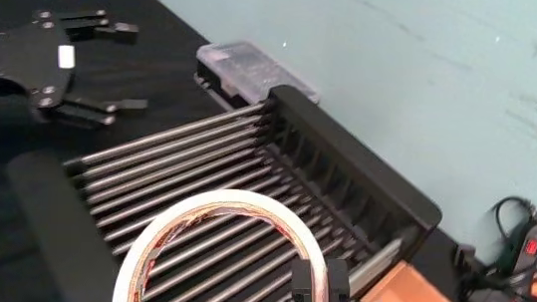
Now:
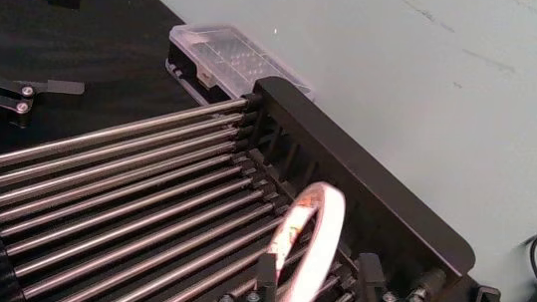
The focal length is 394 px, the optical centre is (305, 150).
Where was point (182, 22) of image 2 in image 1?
[205, 40]
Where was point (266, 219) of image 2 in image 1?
[283, 198]
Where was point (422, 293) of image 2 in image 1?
[399, 244]
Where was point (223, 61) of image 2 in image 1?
[242, 73]
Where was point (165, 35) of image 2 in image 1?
[192, 53]
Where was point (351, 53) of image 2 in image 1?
[347, 60]
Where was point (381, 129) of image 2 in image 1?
[375, 121]
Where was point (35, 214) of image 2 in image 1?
[116, 196]
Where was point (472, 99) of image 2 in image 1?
[443, 93]
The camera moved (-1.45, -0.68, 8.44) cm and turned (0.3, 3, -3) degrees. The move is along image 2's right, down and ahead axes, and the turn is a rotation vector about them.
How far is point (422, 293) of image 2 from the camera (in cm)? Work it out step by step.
Match in image 1: (399, 244)
Lens distortion: small
With the camera's turn undone = (399, 244) rotated by (-0.3, -3, 3) degrees = (373, 249)
Shift in x = 373 - 422 = -49 px
Pixels from centre = 373 - 305 = 68 px
Depth = (focal length × move right - pixels from centre × move ahead) / shift = (394 × (-1.45) - 68 × 8.44) / (-49) = (-571.3 - 573.92) / (-49) = -1145.22 / (-49) = 23.4 cm
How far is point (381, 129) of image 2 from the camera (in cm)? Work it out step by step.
Match in image 1: (375, 121)
Lens distortion: small
With the camera's turn undone = (375, 121) rotated by (-0.3, -3, 3) degrees = (355, 126)
Shift in x = 355 - 381 = -26 px
Pixels from centre = 355 - 305 = 50 px
Depth = (focal length × move right - pixels from centre × move ahead) / shift = (394 × (-1.45) - 50 × 8.44) / (-26) = (-571.3 - 422) / (-26) = -993.3 / (-26) = 38.2 cm
